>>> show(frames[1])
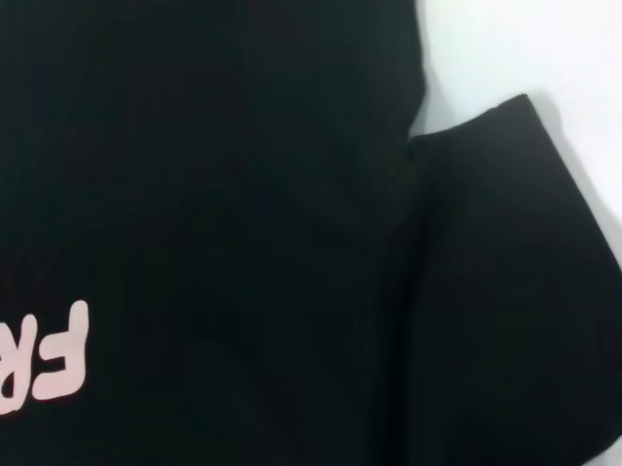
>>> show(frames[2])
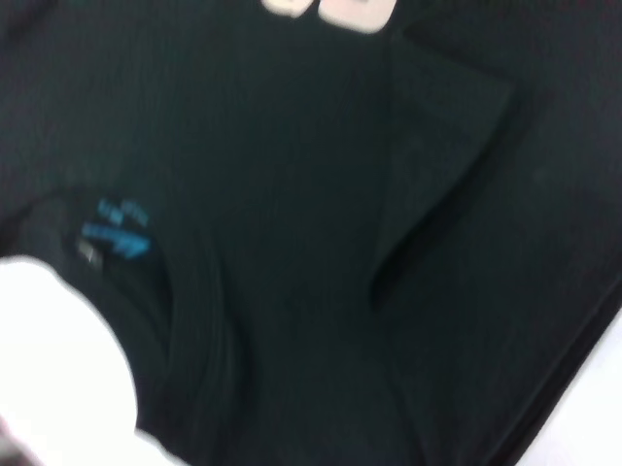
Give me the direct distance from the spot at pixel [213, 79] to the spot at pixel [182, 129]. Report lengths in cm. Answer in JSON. {"estimate_cm": 3.0}
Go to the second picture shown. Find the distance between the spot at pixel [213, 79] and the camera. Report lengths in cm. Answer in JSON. {"estimate_cm": 30.0}
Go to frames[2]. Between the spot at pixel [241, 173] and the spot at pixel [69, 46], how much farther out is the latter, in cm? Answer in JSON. {"estimate_cm": 5.1}
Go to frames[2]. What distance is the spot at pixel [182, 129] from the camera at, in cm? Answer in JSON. {"estimate_cm": 30.6}
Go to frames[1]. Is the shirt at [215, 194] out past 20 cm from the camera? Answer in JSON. {"estimate": true}
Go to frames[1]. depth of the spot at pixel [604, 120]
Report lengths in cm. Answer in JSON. {"estimate_cm": 21.1}
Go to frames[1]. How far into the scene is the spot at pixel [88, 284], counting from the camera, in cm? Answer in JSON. {"estimate_cm": 30.6}
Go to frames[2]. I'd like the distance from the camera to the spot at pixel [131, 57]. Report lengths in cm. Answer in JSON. {"estimate_cm": 32.5}
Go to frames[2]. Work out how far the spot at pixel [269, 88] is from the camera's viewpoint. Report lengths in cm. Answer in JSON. {"estimate_cm": 28.4}
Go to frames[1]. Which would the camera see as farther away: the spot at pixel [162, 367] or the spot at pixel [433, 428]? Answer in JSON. {"estimate": "spot at pixel [162, 367]"}
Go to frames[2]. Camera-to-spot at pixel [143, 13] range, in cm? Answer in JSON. {"estimate_cm": 31.9}
